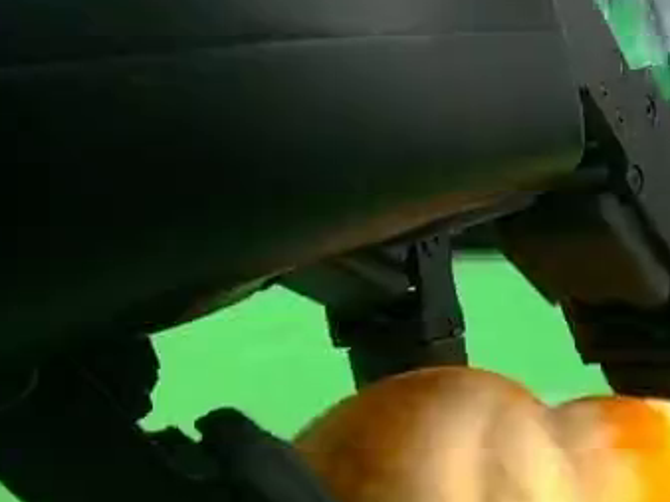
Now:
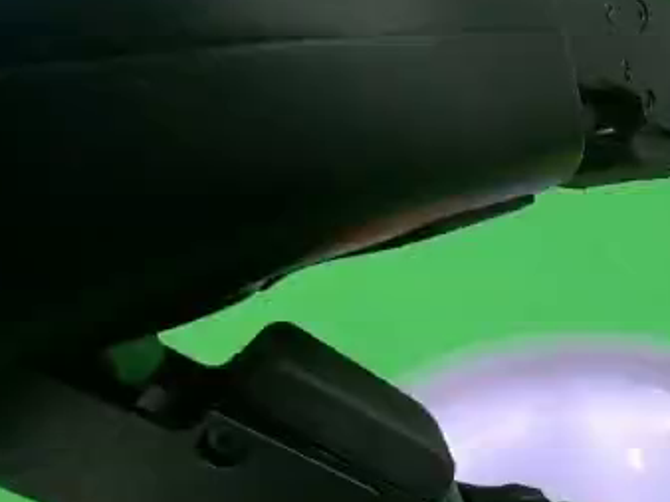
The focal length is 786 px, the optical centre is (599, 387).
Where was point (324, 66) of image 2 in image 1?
on the gripper
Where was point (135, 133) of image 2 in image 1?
on the gripper
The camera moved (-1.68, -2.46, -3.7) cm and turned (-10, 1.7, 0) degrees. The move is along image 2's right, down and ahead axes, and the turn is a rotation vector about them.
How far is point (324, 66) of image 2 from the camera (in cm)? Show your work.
Same point in image 1: it moves with the camera, so can't triangulate
Depth: about 6.2 cm
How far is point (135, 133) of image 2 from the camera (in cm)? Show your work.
Same point in image 1: it moves with the camera, so can't triangulate
Depth: about 5.5 cm
